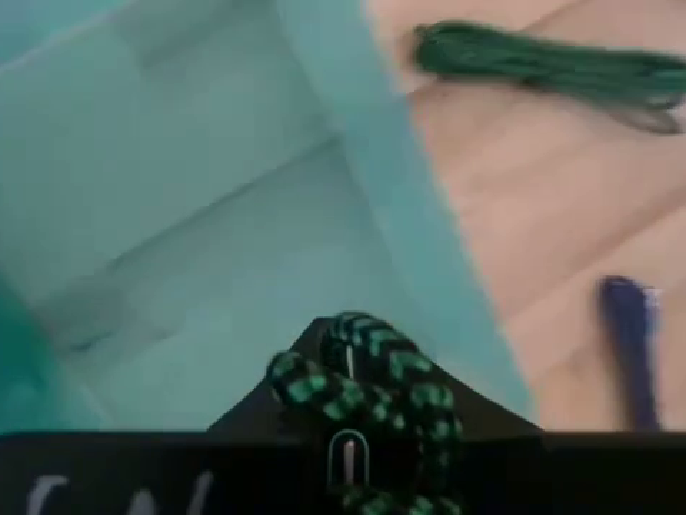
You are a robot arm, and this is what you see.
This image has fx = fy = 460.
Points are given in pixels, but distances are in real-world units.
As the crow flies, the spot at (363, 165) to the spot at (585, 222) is 0.14m.
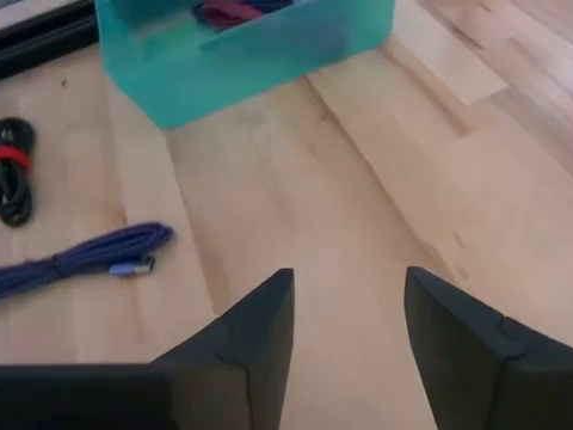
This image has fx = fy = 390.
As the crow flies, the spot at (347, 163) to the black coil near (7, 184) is 0.28m.
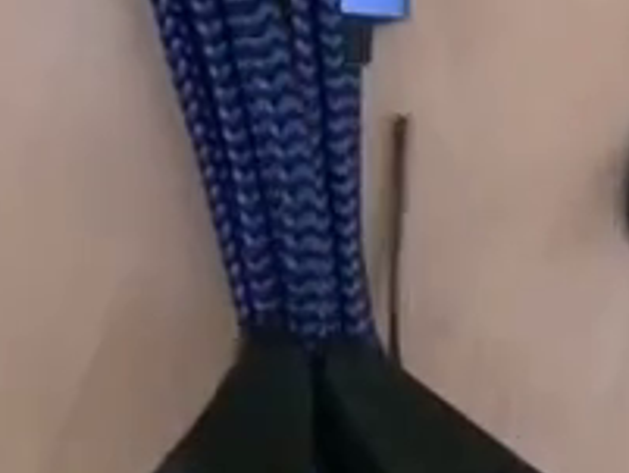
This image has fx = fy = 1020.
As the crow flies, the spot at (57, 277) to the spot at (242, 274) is 0.02m.
